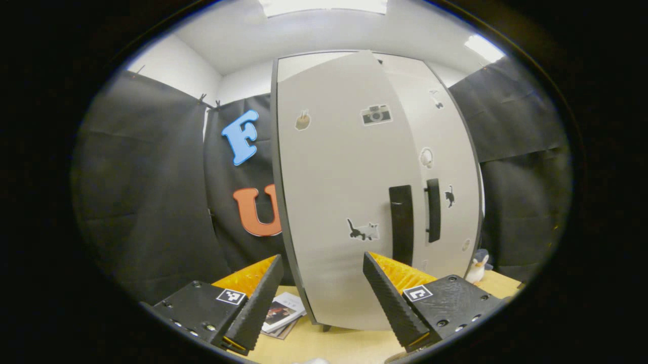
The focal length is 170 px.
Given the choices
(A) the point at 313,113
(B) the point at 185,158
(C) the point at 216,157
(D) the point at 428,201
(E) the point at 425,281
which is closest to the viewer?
(E) the point at 425,281

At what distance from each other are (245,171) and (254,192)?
153 mm

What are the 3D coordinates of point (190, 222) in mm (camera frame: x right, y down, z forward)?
(-685, 228, 604)

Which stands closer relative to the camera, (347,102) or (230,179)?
(347,102)

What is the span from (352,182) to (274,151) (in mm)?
177

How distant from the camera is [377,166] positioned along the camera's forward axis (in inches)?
10.47

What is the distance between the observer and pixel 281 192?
31.4 centimetres

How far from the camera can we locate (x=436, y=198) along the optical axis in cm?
23.7

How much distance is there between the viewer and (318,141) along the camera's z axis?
297mm

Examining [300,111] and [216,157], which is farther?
[216,157]

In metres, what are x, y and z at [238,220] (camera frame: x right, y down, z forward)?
(-0.501, 0.252, 0.844)

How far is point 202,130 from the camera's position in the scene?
0.755m

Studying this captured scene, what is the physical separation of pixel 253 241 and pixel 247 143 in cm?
66.7

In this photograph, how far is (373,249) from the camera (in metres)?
0.263

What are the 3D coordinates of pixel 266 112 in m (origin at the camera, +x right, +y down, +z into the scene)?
(-0.351, -0.495, 0.871)

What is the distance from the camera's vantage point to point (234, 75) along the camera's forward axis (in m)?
1.260

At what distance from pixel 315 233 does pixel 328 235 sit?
2.5 cm

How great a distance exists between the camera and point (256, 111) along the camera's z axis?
0.866m

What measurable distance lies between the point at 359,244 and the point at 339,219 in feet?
0.214

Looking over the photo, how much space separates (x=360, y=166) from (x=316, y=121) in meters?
0.135

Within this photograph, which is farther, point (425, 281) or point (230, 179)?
point (230, 179)

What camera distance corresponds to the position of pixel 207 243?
2.207 feet

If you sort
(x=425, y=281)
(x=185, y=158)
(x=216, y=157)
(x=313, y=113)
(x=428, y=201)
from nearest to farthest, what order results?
(x=425, y=281)
(x=428, y=201)
(x=313, y=113)
(x=185, y=158)
(x=216, y=157)
